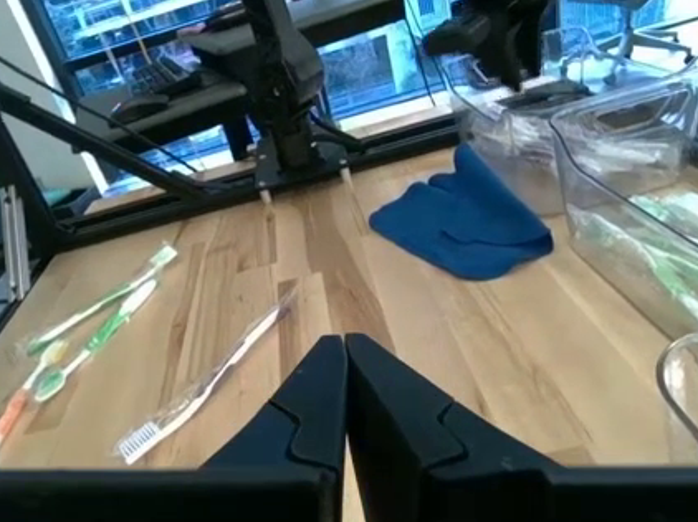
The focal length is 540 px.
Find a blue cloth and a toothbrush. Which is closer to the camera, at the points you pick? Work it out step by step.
Blue cloth: pixel (460, 222), depth ≈ 51.7 cm
Toothbrush: pixel (52, 384), depth ≈ 46.7 cm
Compare the depths: 46.7 < 51.7
Closer to the camera: toothbrush
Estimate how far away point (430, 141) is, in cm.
69.4
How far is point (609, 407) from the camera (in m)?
0.31
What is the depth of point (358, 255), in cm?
52.5
